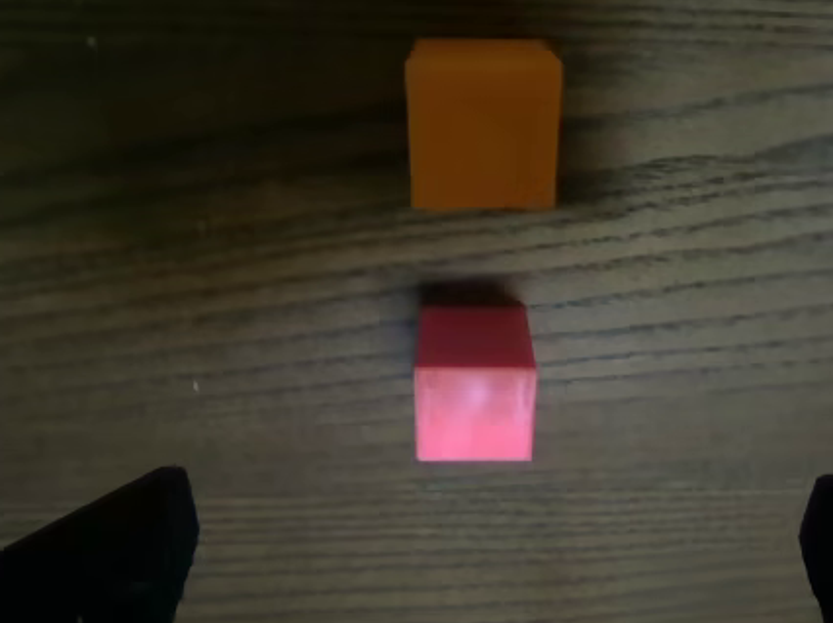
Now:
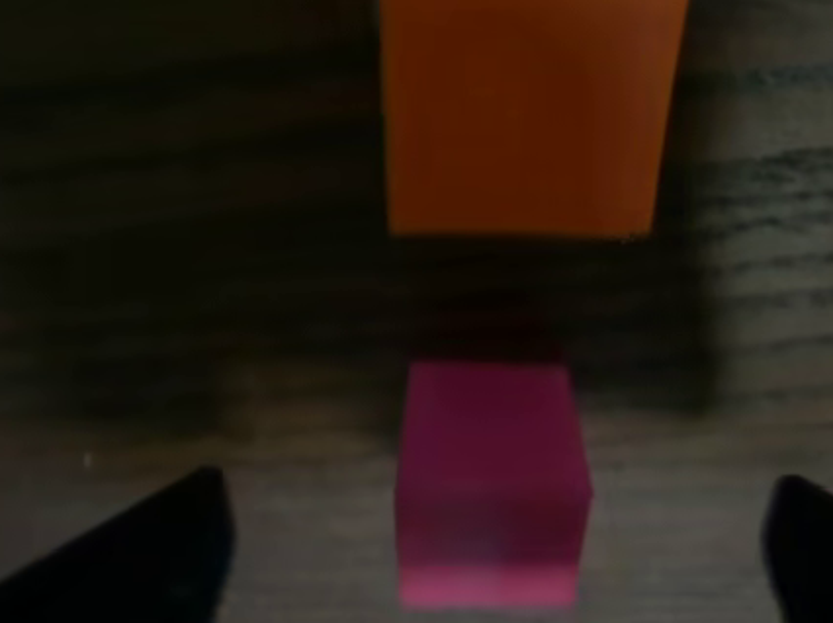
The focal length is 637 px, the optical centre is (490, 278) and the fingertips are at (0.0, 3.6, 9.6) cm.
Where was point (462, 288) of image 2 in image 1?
[454, 254]
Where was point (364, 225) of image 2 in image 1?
[390, 215]
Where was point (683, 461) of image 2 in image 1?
[610, 375]
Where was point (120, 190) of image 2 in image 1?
[235, 198]
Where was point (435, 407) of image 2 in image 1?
[438, 328]
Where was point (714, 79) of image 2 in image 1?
[602, 117]
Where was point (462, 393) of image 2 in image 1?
[456, 322]
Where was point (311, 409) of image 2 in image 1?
[355, 342]
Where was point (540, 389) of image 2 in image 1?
[506, 317]
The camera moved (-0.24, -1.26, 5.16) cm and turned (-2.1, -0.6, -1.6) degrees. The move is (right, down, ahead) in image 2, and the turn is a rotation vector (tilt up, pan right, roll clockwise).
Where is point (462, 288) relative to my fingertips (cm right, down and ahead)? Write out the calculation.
Same point in image 1: (454, 254)
Lens distortion: small
Corrected for the turn = (454, 254) rotated by (2.1, 0.6, 1.6) degrees = (462, 230)
Shift in y = 230 - 288 = -58 px
Pixels from centre = 230 - 278 = -48 px
Depth = (focal length * move down - pixels from centre * move ahead) / shift = (637 * (-1.26) - (-48) * 5.16) / (-58) = (-802.62 - (-247.68)) / (-58) = -554.94 / (-58) = 9.6 cm
Right of the camera = (x - centre x) * depth / focal length = (462 - 490) * 9.6 / 637 = -0.4 cm
Down from the camera = (y - centre y) * depth / focal length = (288 - 278) * 9.6 / 637 = 0.2 cm
Offset = (right, down, depth) - fingertips = (-0.4, 0.2, 9.6) - (0.0, 3.6, 9.6) = (-0.4, -3.4, 0.0) cm
Would the fingertips close on that exact spot? no
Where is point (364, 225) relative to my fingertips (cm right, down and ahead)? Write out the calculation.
Same point in image 1: (390, 215)
Lens distortion: small
Corrected for the turn = (390, 215) rotated by (2.1, 0.6, 1.6) degrees = (399, 189)
Shift in y = 189 - 225 = -36 px
Pixels from centre = 189 - 278 = -89 px
Depth = (focal length * move down - pixels from centre * move ahead) / shift = (637 * (-1.26) - (-89) * 5.16) / (-36) = (-802.62 - (-459.24)) / (-36) = -343.38 / (-36) = 9.5 cm
Right of the camera = (x - centre x) * depth / focal length = (364 - 490) * 9.5 / 637 = -1.9 cm
Down from the camera = (y - centre y) * depth / focal length = (225 - 278) * 9.5 / 637 = -0.8 cm
Offset = (right, down, depth) - fingertips = (-1.9, -0.8, 9.5) - (0.0, 3.6, 9.6) = (-1.9, -4.4, -0.1) cm
Would the fingertips close on that exact spot? no
